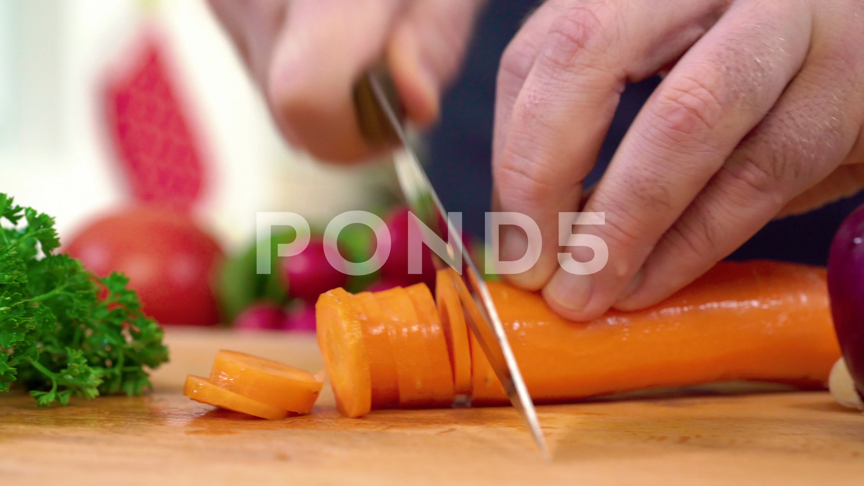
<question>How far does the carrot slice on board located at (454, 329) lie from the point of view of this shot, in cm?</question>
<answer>28.9</answer>
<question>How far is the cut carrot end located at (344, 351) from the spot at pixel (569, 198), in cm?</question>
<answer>7.6</answer>
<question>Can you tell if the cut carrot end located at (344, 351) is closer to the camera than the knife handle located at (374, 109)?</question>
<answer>yes</answer>
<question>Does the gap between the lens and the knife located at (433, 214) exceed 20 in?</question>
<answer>no</answer>
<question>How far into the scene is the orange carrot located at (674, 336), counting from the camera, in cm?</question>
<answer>30.6</answer>
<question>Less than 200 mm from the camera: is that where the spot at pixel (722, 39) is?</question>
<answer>no</answer>
